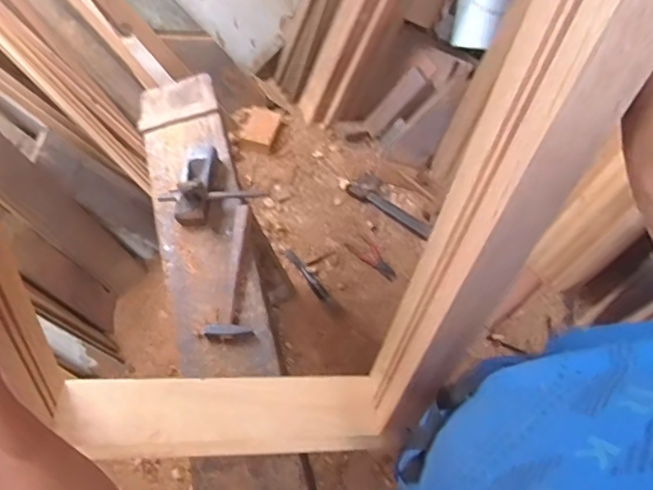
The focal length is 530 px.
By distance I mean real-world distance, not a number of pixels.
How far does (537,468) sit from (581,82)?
0.264m

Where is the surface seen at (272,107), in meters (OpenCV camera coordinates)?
(-0.204, -0.522, 2.005)

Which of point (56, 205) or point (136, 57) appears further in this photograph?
point (136, 57)

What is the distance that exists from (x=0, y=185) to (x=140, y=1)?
0.792 m

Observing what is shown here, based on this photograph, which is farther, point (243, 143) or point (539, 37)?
point (243, 143)

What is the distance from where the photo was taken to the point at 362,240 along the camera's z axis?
69.05 inches

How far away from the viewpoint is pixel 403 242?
173.4 centimetres

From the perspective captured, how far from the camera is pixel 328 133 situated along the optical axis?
1.958 metres

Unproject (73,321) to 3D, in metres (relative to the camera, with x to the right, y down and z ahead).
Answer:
(-0.651, 0.196, 1.362)

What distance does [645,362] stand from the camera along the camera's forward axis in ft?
1.098

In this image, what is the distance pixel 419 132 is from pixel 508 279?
136.5 centimetres

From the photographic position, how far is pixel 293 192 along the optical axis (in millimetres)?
1851

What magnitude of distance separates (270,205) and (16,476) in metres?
1.453

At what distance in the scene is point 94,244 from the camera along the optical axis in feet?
4.838

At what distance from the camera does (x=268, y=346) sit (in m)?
0.955

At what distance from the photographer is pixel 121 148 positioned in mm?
1549

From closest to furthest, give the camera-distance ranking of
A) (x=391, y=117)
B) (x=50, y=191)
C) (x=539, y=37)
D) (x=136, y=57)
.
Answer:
(x=539, y=37)
(x=50, y=191)
(x=136, y=57)
(x=391, y=117)

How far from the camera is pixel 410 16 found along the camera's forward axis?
2.223 metres

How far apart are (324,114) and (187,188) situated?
98.4 cm

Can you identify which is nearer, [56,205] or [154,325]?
[56,205]

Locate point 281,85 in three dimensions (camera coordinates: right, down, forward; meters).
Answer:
(-0.182, -0.648, 2.144)

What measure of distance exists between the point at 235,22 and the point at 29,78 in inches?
32.39

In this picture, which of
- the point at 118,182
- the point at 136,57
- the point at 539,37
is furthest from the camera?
the point at 136,57
